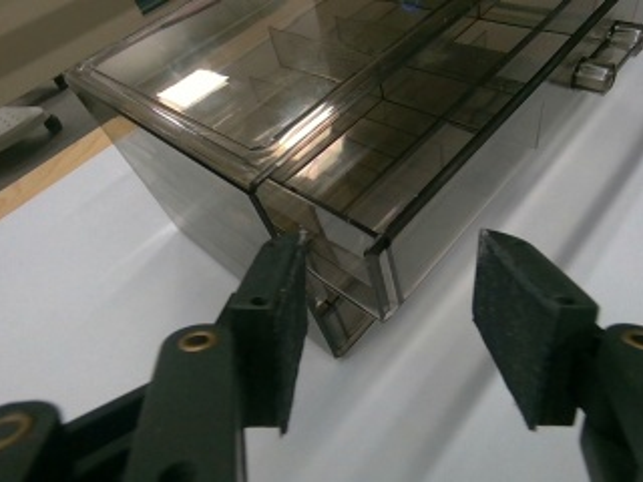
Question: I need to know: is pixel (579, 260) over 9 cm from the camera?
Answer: yes

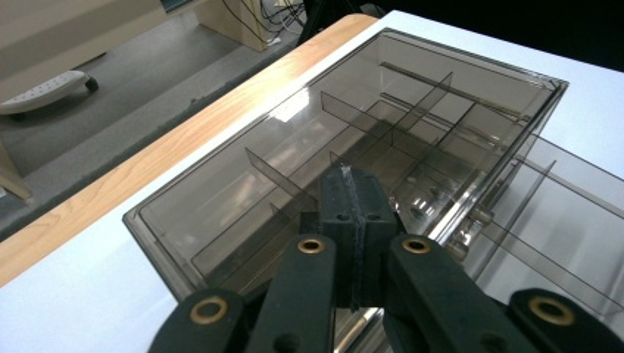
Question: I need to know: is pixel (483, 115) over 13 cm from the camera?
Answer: yes

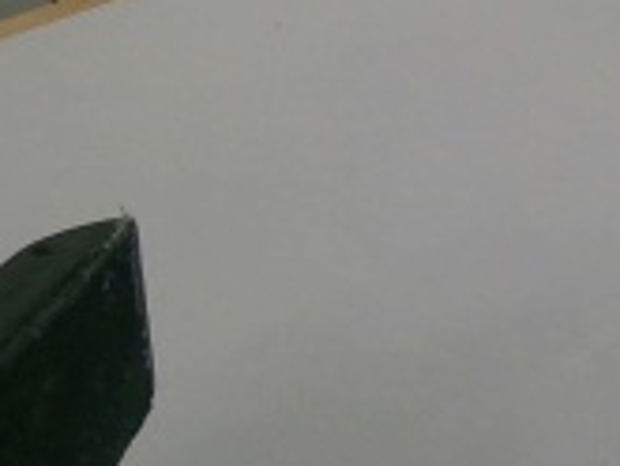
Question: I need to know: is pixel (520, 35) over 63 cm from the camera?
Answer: no

